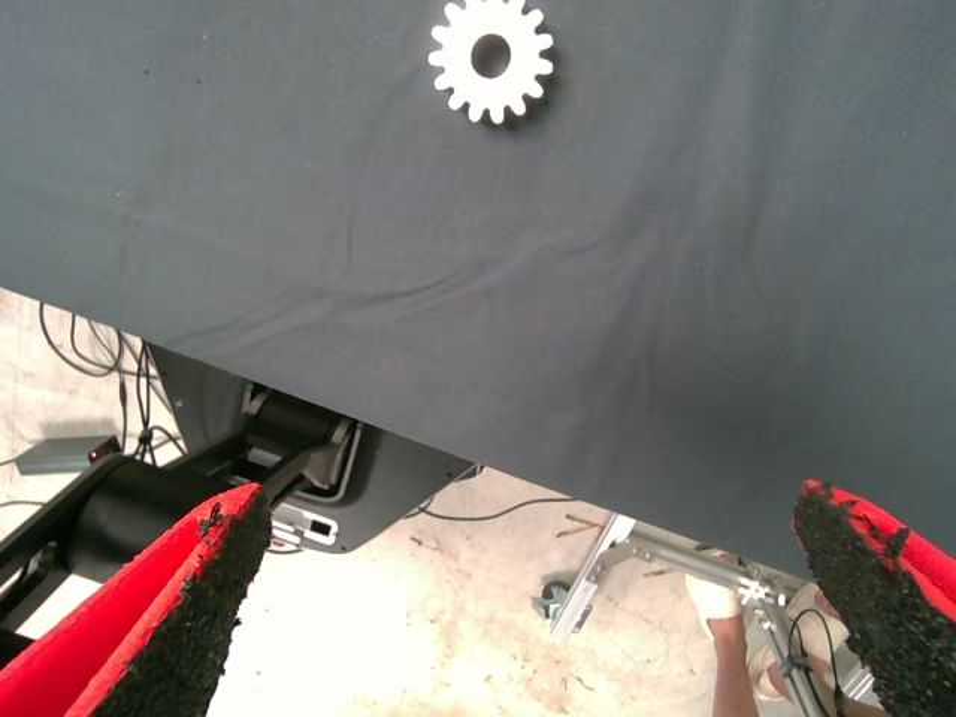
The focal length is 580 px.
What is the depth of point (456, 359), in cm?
30.0
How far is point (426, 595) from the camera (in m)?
1.378
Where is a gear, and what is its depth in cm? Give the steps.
Location: (496, 21)
Edge pixels: (429, 61), (550, 61)
Span in pixels = 550 - 429 = 121 px
Real span ≈ 4.9 cm
Depth = focal length * real span / span in pixels = 580 * 4.9 / 121 = 23.5 cm
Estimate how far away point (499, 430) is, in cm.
31.1
